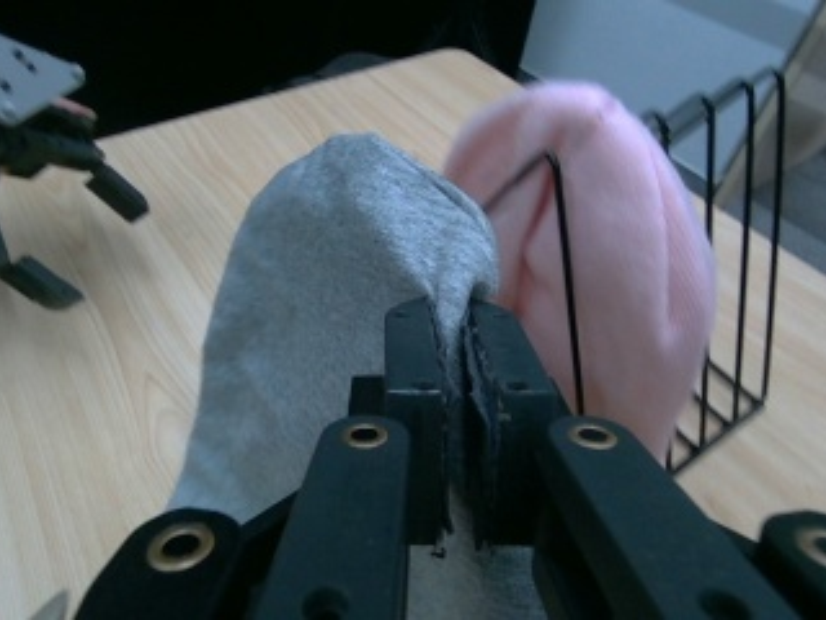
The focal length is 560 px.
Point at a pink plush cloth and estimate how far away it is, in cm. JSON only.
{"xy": [641, 251], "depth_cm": 20.0}
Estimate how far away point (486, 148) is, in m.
0.247
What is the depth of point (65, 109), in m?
0.345
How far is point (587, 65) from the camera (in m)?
1.592
